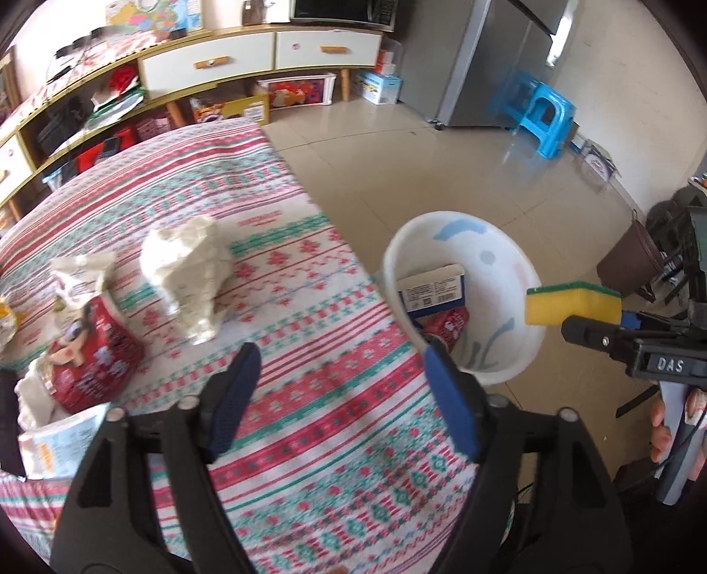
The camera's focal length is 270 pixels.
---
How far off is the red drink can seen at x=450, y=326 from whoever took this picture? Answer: Approximately 13.2 inches.
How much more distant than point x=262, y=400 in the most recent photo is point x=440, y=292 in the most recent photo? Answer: Approximately 7.7 inches.
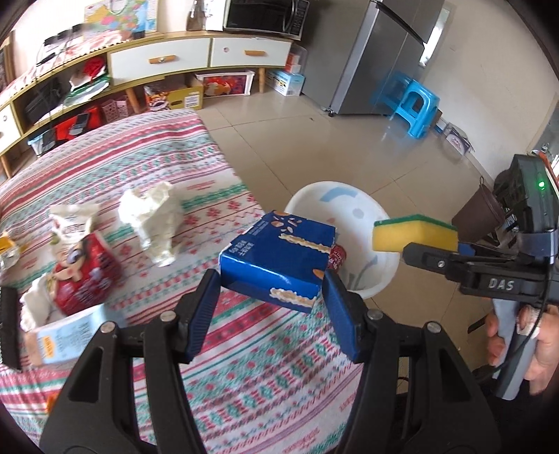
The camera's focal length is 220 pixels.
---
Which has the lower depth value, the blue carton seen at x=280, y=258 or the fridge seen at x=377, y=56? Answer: The blue carton.
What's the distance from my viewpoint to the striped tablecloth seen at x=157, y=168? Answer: Approximately 10.4 inches.
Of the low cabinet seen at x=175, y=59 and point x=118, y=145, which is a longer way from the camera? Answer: The low cabinet seen at x=175, y=59.
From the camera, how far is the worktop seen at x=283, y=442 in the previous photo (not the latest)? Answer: Approximately 5.4 inches.
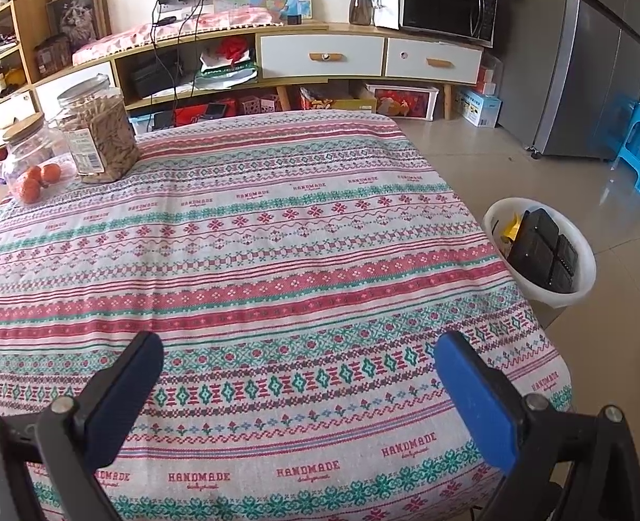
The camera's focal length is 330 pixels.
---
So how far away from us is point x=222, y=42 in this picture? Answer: Approximately 38.7 inches.
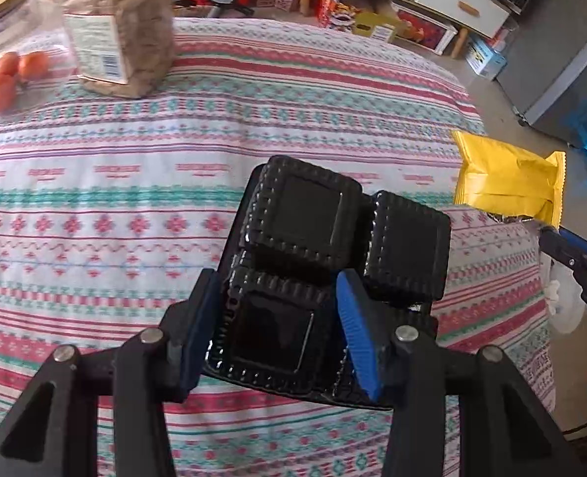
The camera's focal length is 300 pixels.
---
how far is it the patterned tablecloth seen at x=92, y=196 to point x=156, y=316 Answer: Approximately 4.1 inches.
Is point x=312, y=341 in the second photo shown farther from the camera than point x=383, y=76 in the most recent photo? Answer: Nope.
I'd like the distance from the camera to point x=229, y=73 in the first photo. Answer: Approximately 27.6 inches.
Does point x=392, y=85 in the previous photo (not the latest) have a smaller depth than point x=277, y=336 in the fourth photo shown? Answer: Nope.
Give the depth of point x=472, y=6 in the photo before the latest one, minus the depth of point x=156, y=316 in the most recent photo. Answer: 27.9 inches.
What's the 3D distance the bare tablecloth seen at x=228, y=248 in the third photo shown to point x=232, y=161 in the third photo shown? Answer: Approximately 6.8 inches.
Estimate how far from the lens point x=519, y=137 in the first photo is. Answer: Approximately 52.9 inches.
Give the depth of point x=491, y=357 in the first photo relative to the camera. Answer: Approximately 11.3 inches.
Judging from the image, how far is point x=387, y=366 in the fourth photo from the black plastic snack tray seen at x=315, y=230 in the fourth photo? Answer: Approximately 2.6 inches.
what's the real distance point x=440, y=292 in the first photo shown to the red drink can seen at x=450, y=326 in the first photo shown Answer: Approximately 1.9 inches.
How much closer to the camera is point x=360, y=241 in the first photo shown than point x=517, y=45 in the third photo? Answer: 14.6 inches.
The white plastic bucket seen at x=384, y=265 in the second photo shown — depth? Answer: Approximately 11.7 inches.
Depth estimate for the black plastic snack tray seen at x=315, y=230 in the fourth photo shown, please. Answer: Approximately 4.9 inches.
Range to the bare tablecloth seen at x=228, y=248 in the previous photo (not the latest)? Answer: Approximately 12.5 inches.
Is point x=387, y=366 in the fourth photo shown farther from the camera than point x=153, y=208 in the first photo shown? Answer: Nope.
